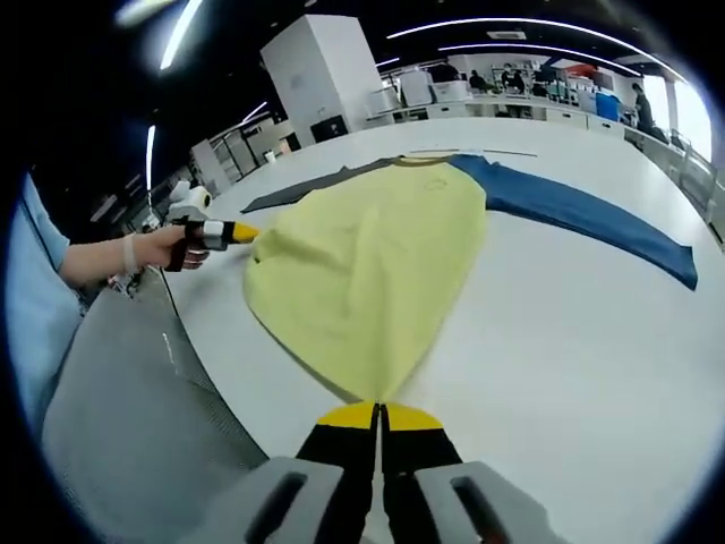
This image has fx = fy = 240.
Find the distance between pixel (309, 121) and the camera.
Options: 245 cm | 126 cm
245 cm
Tell me the distance between the camera and pixel (504, 107).
Options: 291 cm | 448 cm
291 cm
Is pixel (210, 421) farther from the camera than pixel (491, 223)?
Options: No | Yes
No
What's the range from the camera to pixel (257, 460)?
Options: 27 cm | 12 cm
12 cm
Of pixel (475, 358) and pixel (523, 248), which has the smaller depth?
Options: pixel (523, 248) | pixel (475, 358)
pixel (475, 358)
What is the direct line distance between pixel (309, 121) and pixel (491, 223)?
Options: 584 cm | 1060 cm | 177 cm | 322 cm
322 cm
